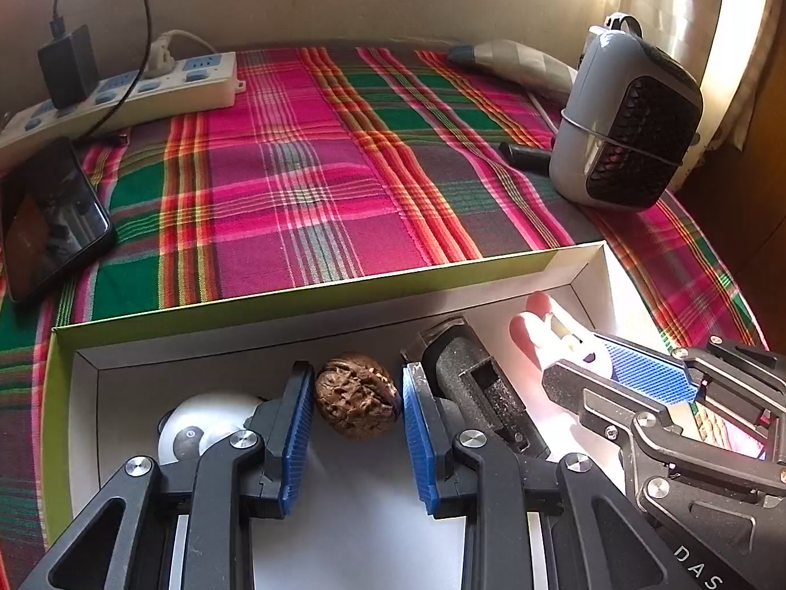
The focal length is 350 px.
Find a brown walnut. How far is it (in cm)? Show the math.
Location: (357, 403)
Edges: (319, 412), (392, 379)
Size in pixels = sqrt((392 - 319)^2 + (412 - 379)^2) = 80 px
Real size ≈ 2.6 cm
Distance from the camera = focal length * real size / size in pixels = 350 * 2.6 / 80 = 11.4 cm
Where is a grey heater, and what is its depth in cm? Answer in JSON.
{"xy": [627, 121], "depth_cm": 15.3}
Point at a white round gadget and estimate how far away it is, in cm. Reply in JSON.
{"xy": [208, 423], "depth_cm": 9.2}
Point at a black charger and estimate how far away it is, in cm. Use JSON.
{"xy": [127, 92], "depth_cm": 20.1}
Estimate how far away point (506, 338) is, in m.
0.148
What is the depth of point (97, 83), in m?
0.224
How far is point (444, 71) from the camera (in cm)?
34.1
